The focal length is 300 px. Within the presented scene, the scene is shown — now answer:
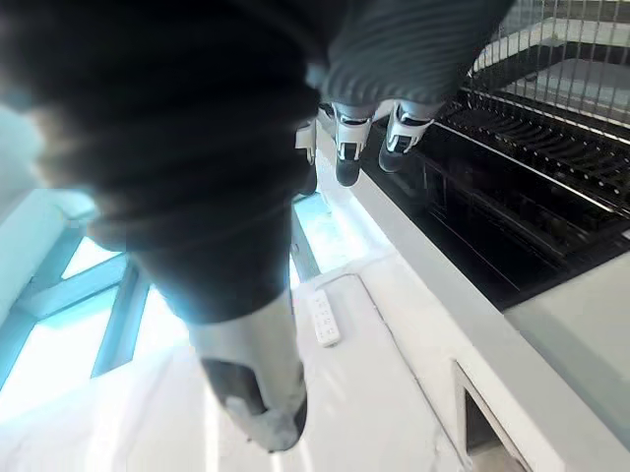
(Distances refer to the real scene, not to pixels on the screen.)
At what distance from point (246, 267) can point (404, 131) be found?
0.121 m

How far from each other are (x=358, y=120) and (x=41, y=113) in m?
0.129

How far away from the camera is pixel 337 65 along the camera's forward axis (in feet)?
0.243

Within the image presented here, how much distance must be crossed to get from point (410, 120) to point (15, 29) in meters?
0.132

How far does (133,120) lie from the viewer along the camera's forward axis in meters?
0.050

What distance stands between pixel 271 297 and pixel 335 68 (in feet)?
0.196

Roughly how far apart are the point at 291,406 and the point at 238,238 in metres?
0.045

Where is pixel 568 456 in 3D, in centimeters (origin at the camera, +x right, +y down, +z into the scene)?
(15.1, 12.1, 16.7)

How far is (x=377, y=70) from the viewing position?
3.05 inches

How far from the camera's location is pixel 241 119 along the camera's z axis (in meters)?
0.053

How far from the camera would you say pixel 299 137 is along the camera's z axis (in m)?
0.114

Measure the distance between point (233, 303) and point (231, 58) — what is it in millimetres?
47

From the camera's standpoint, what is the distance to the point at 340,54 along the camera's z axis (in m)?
0.072

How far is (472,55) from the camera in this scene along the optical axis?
82mm

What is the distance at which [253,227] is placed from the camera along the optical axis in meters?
0.063

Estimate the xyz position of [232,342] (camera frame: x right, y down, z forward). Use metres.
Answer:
(-0.017, 0.022, 0.068)

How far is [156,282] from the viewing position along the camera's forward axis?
6.8 cm

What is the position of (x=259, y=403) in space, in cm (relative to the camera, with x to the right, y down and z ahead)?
(-1.1, 3.7, 7.0)

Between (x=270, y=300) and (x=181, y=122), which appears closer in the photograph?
(x=181, y=122)

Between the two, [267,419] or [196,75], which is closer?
[196,75]

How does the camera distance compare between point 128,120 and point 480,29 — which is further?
point 480,29
